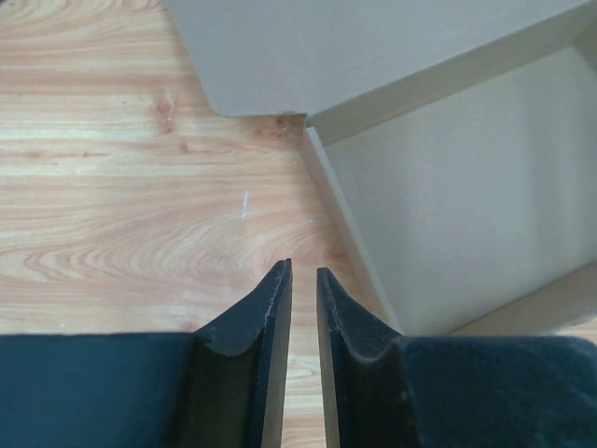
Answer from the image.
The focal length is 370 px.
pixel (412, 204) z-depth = 0.296 m
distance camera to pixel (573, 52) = 0.317 m
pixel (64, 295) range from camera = 0.274 m
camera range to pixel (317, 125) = 0.259 m
